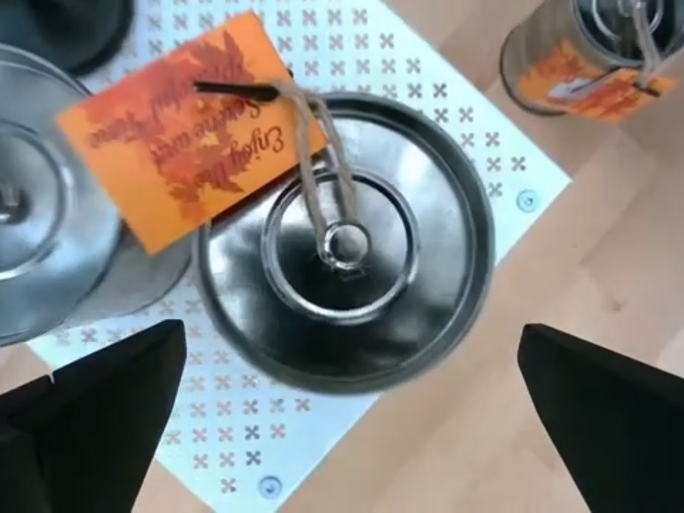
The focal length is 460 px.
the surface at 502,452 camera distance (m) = 0.357
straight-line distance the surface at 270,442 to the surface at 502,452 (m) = 0.228
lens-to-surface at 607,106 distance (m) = 0.309
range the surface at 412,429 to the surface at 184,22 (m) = 0.304
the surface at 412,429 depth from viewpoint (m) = 0.350
